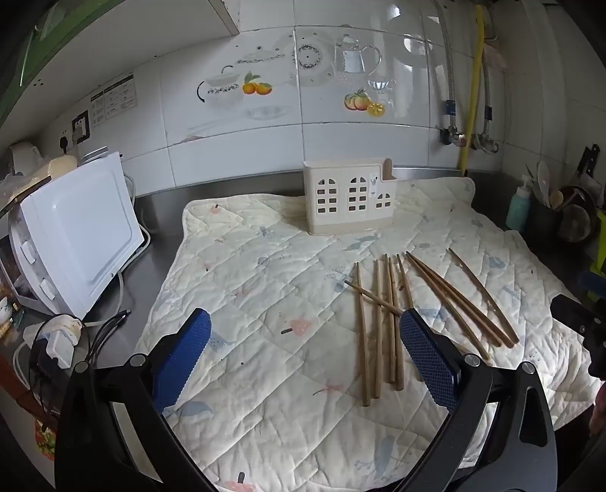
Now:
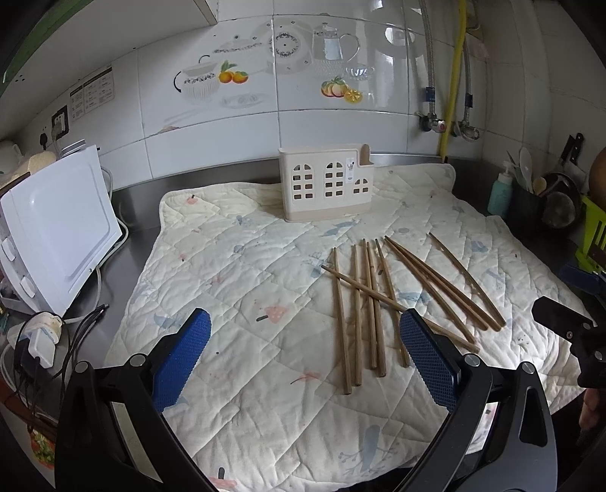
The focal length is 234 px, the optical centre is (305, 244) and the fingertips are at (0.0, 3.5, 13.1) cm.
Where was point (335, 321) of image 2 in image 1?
[357, 335]
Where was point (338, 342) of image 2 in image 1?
[360, 356]
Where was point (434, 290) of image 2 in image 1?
[452, 306]
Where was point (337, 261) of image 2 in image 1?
[360, 276]
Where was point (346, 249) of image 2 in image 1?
[369, 264]
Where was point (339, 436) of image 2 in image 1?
[357, 445]
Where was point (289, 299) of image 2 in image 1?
[313, 313]
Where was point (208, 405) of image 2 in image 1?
[232, 413]
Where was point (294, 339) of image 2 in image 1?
[317, 352]
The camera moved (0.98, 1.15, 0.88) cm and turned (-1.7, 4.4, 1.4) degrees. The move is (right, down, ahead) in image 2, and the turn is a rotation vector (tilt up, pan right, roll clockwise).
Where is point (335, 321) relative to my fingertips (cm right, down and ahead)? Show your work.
In image 1: (357, 335)
Lens distortion: small
Without the rotation = (357, 335) rotated by (1.7, -4.4, -1.4) degrees = (340, 325)
Shift in x = 340 - 335 = 5 px, too small to triangulate
Depth ≈ 25.7 cm
Right of the camera ≈ 3.4 cm
Down from the camera ≈ 8.8 cm
Offset = (right, down, depth) - fingertips = (3.4, 8.8, 25.7) - (0.0, 3.5, 13.1) = (3.4, 5.3, 12.6) cm
Would the fingertips close on that exact spot? no
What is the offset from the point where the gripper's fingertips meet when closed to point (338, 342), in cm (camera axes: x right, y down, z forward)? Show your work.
In image 1: (360, 356)
Lens distortion: too large to triangulate
Depth ≈ 23.3 cm
Right of the camera ≈ 3.6 cm
Down from the camera ≈ 10.5 cm
Offset = (right, down, depth) - fingertips = (3.6, 10.5, 23.3) - (0.0, 3.5, 13.1) = (3.6, 7.0, 10.2) cm
Would the fingertips close on that exact spot? no
